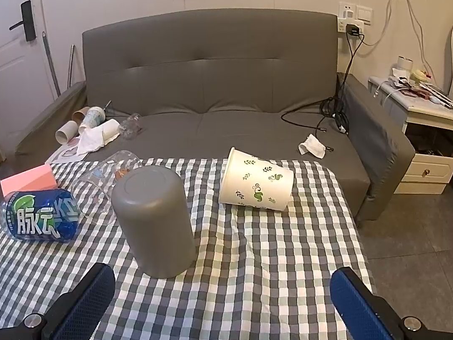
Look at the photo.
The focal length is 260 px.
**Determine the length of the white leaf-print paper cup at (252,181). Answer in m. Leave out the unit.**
0.083

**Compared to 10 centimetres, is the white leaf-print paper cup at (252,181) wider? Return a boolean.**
false

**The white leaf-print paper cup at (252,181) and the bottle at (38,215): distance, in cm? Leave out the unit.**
27.0

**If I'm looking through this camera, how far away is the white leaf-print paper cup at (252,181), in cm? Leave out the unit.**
29.8

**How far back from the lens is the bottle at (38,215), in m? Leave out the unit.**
0.261

